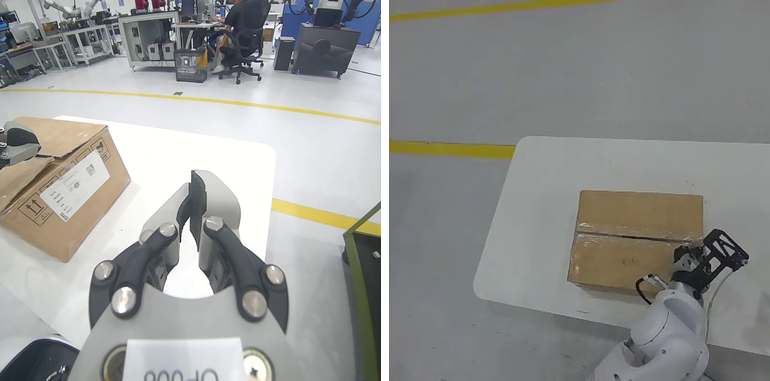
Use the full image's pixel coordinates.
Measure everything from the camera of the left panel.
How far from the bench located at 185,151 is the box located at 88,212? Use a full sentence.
Between the box located at 88,212 and the bench located at 185,151, the distance is 1.0 ft.
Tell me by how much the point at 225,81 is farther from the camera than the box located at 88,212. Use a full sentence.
Relative to the box located at 88,212, the point at 225,81 is further back by 7.3 ft.
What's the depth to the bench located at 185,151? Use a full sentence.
Seen from the camera, the bench located at 185,151 lies at a depth of 1.8 ft.
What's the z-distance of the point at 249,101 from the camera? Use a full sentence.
The distance between the camera and the point at 249,101 comes out to 6.8 ft.
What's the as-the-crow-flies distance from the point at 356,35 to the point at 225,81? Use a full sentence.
The segment joining the point at 356,35 and the point at 225,81 has a length of 6.3 ft.
